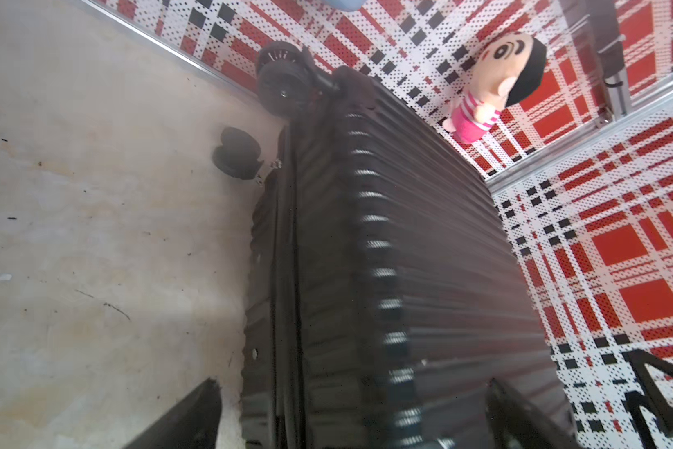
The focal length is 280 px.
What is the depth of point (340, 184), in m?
0.223
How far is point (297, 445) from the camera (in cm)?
18.7
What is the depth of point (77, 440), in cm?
20.8
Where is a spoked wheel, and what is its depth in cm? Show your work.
Location: (283, 77)
Endpoints: (257, 87), (312, 87)
Size in pixels = 312 - 257 = 55 px
True size ≈ 5.3 cm
Depth = focal length × true size / size in pixels = 280 × 5.3 / 55 = 27.0 cm
